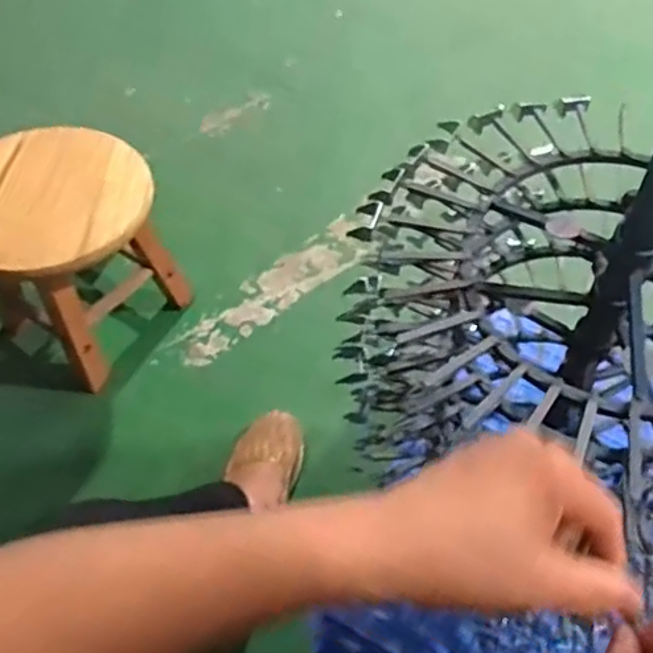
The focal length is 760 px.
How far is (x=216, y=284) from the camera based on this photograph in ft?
4.331

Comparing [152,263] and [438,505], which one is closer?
[438,505]

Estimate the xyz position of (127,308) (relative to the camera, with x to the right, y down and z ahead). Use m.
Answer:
(-0.299, -0.029, 1.236)

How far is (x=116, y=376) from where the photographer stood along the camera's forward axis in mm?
1130

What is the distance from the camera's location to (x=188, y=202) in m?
1.341

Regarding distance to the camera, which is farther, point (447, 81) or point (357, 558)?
point (447, 81)

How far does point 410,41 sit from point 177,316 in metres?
0.773

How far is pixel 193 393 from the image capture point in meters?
1.132

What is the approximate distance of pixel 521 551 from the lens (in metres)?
0.302

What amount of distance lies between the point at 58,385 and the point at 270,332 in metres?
0.292

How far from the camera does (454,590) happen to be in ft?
0.992

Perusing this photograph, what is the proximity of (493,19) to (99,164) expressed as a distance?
93.8 cm

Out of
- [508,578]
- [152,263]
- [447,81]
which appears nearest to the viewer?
[508,578]

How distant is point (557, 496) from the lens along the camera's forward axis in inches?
12.38

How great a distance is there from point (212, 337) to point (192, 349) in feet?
0.106

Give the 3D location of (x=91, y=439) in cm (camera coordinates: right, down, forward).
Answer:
(-31.2, 15.2, 110.7)

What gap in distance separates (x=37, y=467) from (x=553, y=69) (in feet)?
3.826

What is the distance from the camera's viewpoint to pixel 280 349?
3.735ft

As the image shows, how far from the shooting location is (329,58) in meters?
1.499

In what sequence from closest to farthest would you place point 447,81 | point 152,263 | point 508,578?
point 508,578 → point 152,263 → point 447,81

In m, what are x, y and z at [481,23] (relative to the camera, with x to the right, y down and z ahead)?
(0.326, -0.637, 1.543)

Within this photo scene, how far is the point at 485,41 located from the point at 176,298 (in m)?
0.846

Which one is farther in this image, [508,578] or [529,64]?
[529,64]
